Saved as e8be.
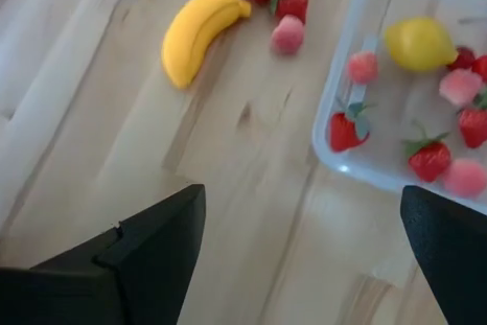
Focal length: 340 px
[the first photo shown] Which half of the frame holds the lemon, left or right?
right
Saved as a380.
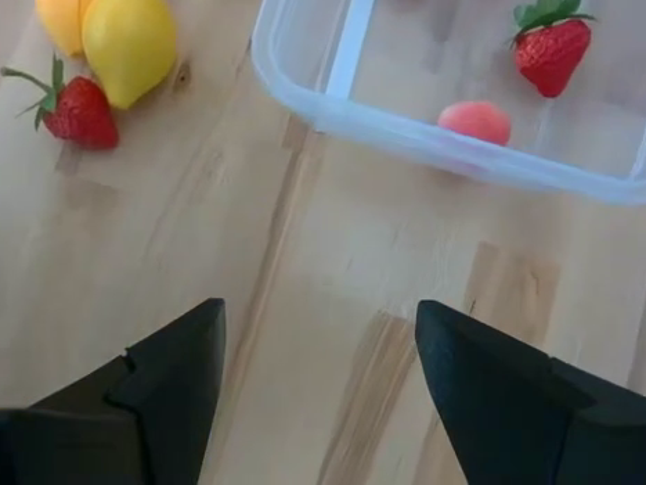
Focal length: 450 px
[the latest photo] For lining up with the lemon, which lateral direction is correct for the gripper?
left
